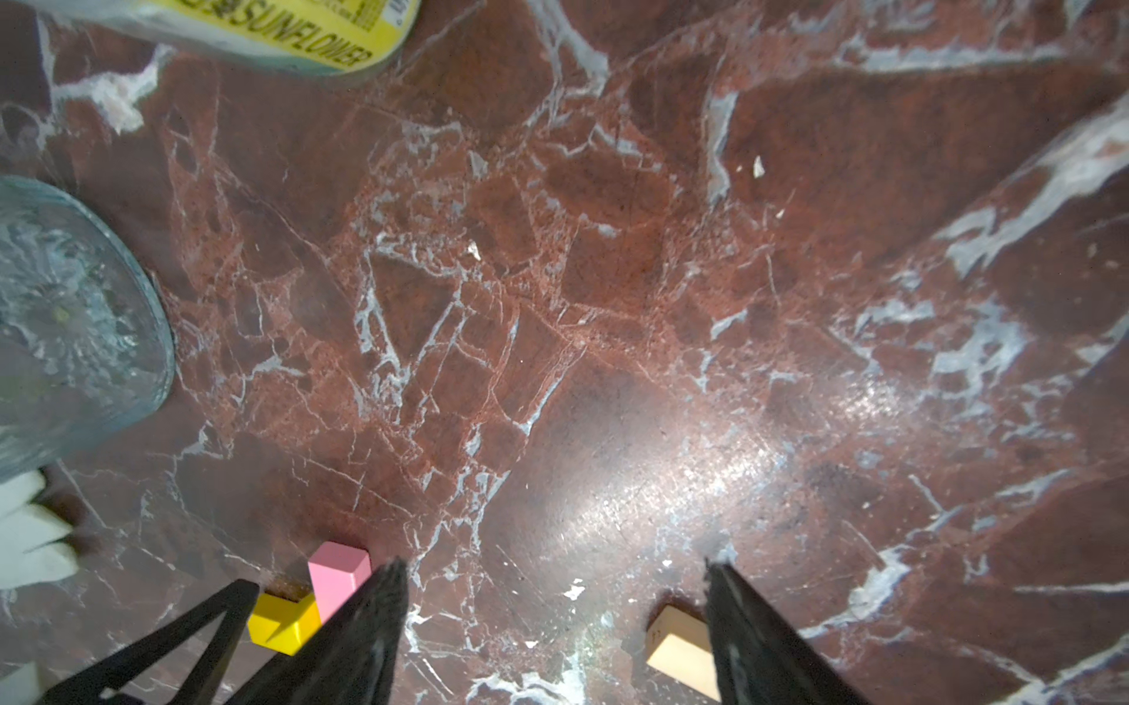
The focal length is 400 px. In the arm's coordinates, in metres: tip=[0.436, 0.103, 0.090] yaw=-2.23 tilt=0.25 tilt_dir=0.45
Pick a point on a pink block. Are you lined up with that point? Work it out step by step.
Pink block: at (338, 564)
Where the gripper would land: (602, 407)
Offset right in the image ≈ -0.145 m
Offset up in the image ≈ -0.105 m
Image right, in the arm's axes = (cos(yaw), sin(yaw)) = (cos(-2.23), sin(-2.23)) = (-0.612, -0.790)
Image up, in the arm's axes = (-sin(yaw), cos(yaw)) = (0.790, -0.612)
Move = offset right · image right + offset up · image up = -0.145 · (-0.612, -0.790) + (-0.105) · (0.790, -0.612) = (0.006, 0.179) m
New position = tip + move = (0.436, 0.103) + (0.006, 0.179) = (0.442, 0.282) m
Length of the move = √(0.006² + 0.179²) = 0.179 m
Lined up (within 0.02 m)? 0.179 ≥ 0.02, so no
